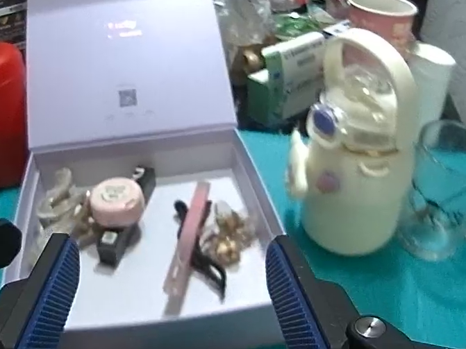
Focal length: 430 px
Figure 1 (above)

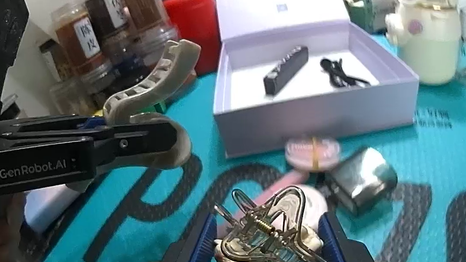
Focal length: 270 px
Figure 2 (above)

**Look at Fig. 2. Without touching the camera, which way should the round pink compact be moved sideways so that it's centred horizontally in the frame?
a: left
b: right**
a

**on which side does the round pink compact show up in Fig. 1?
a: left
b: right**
a

